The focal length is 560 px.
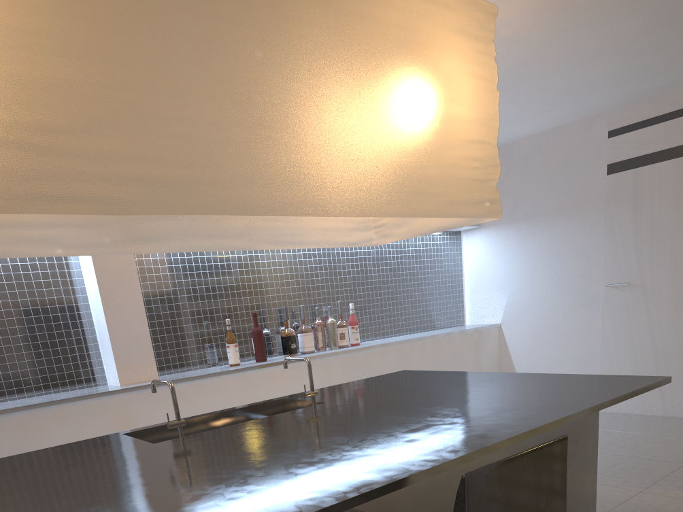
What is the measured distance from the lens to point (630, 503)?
1390 millimetres

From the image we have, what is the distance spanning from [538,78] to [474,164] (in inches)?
36.3

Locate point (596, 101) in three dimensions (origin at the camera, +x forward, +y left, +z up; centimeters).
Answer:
(250, -97, 54)

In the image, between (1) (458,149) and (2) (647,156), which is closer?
(1) (458,149)

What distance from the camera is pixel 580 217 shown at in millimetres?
2681

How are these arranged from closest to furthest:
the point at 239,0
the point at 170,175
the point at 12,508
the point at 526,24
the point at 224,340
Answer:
the point at 12,508
the point at 170,175
the point at 239,0
the point at 526,24
the point at 224,340

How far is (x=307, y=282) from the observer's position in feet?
8.17

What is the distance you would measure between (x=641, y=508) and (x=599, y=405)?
1.92 ft

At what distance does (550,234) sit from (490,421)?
6.49ft

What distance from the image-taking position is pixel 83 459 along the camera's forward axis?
987mm

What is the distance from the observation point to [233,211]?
3.23ft

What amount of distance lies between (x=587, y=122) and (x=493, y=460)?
199cm

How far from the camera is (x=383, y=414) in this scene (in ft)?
3.71

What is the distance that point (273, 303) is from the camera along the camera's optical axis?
2368mm

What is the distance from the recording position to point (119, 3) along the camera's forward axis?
3.04 feet

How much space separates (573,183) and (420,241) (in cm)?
70

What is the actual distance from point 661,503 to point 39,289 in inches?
75.7

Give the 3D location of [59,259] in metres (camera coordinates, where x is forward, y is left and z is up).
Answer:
(1.89, 0.88, -0.01)

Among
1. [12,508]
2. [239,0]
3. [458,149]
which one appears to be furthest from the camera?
[458,149]

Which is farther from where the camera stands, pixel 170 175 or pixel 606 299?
pixel 606 299

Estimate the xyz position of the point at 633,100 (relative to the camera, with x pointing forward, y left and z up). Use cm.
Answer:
(255, -113, 55)

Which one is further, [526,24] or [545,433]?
[526,24]

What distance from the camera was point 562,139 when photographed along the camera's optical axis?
2776mm
